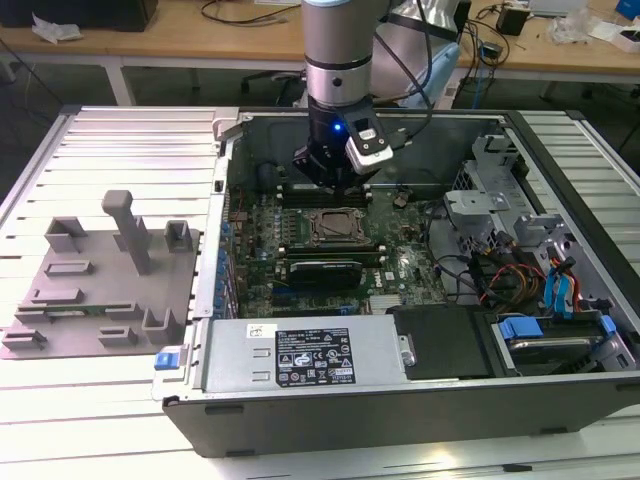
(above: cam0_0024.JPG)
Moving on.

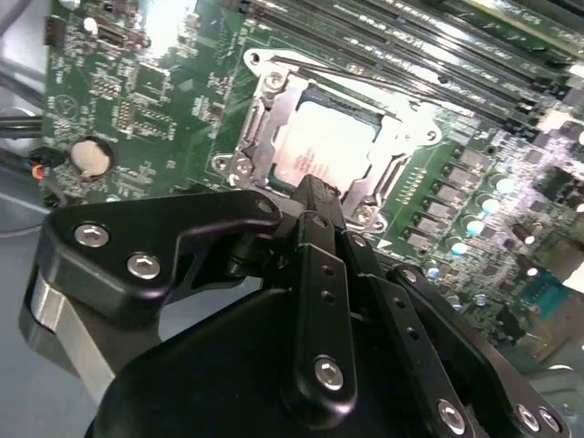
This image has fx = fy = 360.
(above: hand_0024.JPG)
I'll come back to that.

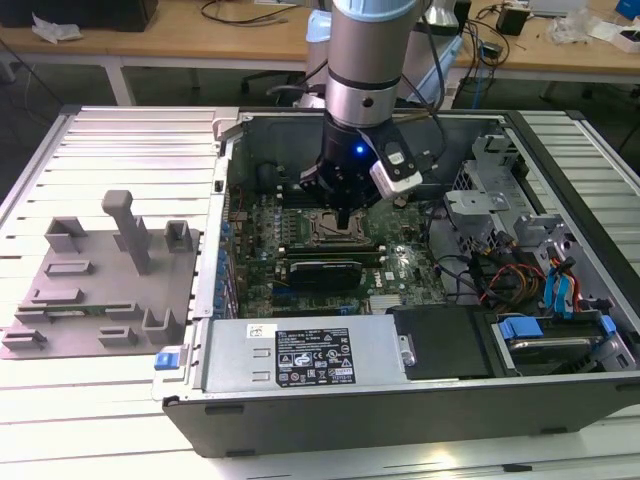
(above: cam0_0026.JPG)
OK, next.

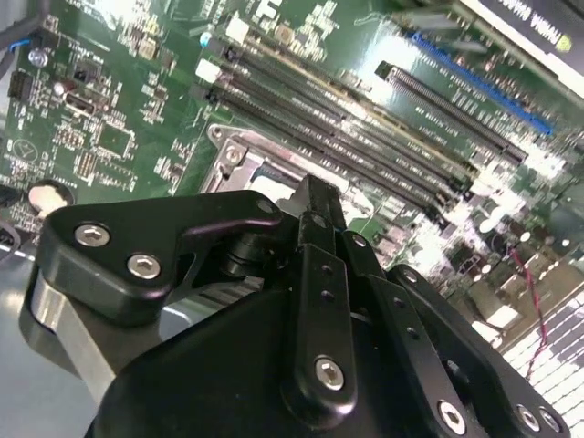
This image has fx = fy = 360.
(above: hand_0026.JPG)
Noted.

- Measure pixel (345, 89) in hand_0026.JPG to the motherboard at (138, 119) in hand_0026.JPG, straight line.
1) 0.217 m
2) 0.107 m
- 2
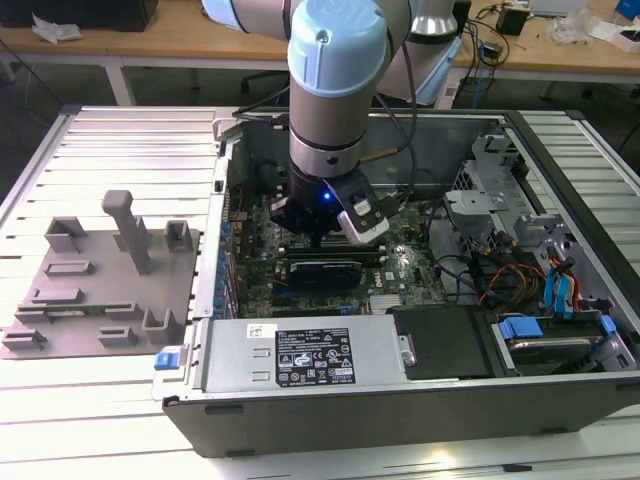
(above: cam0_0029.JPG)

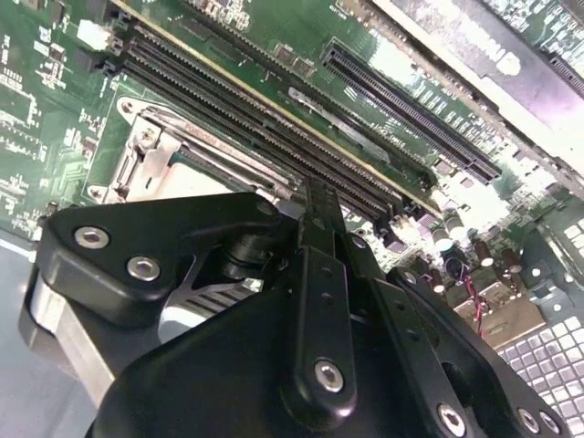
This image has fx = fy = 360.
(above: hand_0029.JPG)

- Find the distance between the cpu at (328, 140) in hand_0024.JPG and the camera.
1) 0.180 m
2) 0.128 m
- 1
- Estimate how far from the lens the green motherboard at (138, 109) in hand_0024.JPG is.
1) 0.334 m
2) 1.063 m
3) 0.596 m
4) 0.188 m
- 4
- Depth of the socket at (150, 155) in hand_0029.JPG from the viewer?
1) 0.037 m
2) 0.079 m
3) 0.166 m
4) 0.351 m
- 3
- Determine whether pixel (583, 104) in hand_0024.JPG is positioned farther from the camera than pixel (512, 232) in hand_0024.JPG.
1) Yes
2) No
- 2
